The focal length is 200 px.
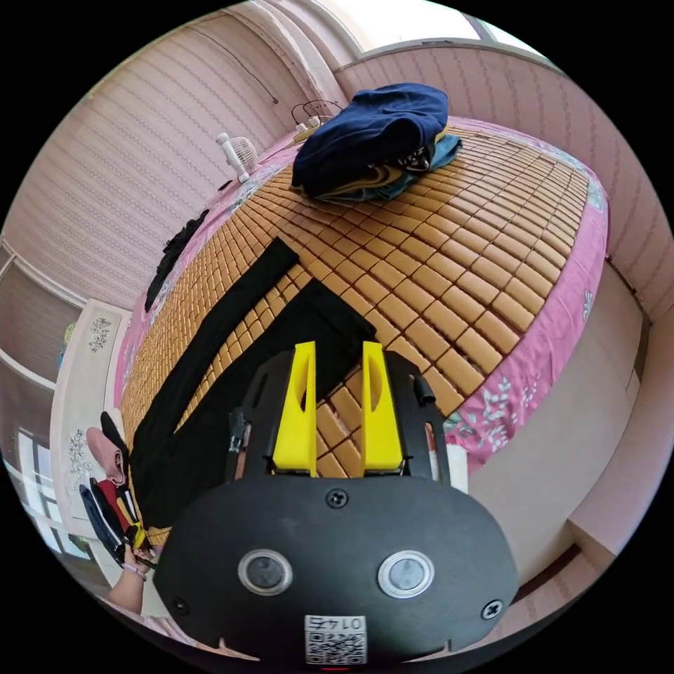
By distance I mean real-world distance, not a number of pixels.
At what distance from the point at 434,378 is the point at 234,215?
3.250 feet

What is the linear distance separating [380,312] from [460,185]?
308mm

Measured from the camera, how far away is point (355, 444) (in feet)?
0.689

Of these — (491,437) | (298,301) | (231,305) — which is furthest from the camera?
(231,305)

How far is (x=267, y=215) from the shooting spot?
52.3 cm

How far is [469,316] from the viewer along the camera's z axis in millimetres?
197

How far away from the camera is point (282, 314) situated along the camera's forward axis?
1.031 feet

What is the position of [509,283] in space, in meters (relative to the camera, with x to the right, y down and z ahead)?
(0.211, -0.075, 0.182)

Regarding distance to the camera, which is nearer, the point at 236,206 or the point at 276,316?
the point at 276,316

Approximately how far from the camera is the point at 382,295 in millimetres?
256

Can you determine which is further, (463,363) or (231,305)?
(231,305)

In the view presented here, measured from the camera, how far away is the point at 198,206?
1.447 metres

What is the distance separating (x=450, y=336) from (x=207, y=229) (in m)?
1.287

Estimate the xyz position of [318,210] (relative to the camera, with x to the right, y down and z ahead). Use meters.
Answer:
(-0.049, -0.318, 0.404)

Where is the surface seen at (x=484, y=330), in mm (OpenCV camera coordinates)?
(164, -16, 185)

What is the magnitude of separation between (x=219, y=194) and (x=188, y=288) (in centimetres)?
128.7

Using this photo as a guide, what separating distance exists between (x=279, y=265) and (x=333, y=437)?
0.332 metres

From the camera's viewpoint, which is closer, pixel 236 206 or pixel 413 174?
pixel 413 174

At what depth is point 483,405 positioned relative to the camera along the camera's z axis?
6.67 inches

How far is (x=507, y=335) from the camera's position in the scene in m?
0.171

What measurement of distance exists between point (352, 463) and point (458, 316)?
21.0 cm

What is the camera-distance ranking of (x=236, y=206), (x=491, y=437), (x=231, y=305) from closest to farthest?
1. (x=491, y=437)
2. (x=231, y=305)
3. (x=236, y=206)

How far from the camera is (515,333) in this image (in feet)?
0.545
